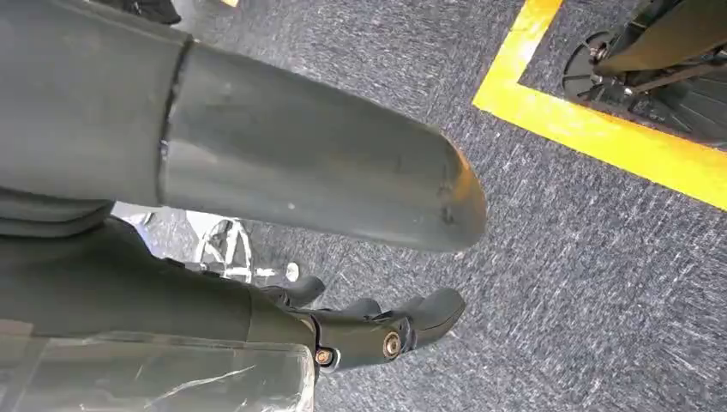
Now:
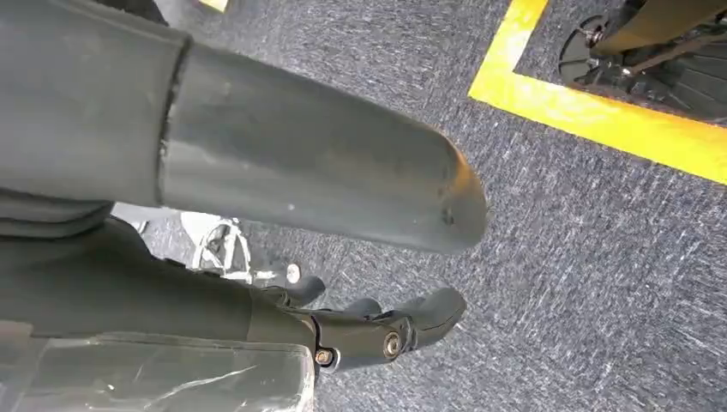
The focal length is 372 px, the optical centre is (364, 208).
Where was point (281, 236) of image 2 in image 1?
[283, 234]
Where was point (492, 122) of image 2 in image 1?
[494, 132]
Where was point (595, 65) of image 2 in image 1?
[598, 82]
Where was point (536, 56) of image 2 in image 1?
[541, 68]
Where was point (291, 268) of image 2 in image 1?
[290, 267]
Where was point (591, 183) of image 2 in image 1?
[589, 199]
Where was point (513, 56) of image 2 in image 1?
[519, 67]
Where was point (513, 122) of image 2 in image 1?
[515, 133]
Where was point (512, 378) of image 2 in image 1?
[501, 388]
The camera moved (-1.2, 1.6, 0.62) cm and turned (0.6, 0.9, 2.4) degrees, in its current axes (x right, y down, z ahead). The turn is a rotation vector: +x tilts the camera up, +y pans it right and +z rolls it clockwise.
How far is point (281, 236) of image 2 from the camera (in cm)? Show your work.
Same point in image 1: (283, 234)
Lens distortion: small
With the camera's turn undone = (283, 234) rotated by (-0.6, -0.9, -2.4) degrees = (278, 242)
Parallax in y = 242 - 236 = 6 px, too small to triangulate
Estimated depth: about 98.5 cm
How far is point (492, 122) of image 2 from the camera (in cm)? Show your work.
Same point in image 1: (494, 132)
Lens distortion: small
With the camera's turn undone = (494, 132) rotated by (-0.6, -0.9, -2.4) degrees = (484, 131)
Parallax in y = 131 - 122 = 9 px, too small to triangulate
Estimated depth: about 63.8 cm
